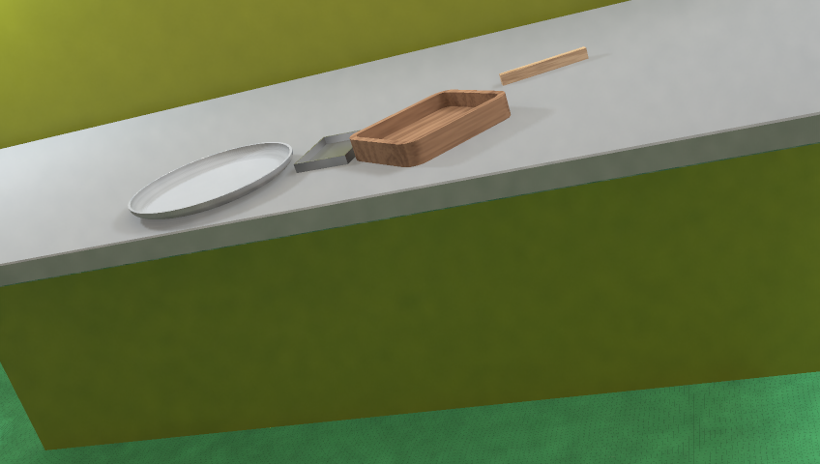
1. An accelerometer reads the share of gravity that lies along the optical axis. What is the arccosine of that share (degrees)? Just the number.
69
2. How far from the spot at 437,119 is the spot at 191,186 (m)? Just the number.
0.33
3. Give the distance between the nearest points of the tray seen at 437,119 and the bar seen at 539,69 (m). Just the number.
0.08
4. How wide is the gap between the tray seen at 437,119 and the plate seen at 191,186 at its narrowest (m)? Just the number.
0.08
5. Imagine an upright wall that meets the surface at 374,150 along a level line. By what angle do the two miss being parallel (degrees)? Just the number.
0
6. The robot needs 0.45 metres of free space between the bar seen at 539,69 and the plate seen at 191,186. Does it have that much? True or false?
False.
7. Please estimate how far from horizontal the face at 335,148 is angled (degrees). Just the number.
0
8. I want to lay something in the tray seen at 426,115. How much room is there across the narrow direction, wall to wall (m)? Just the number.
0.11
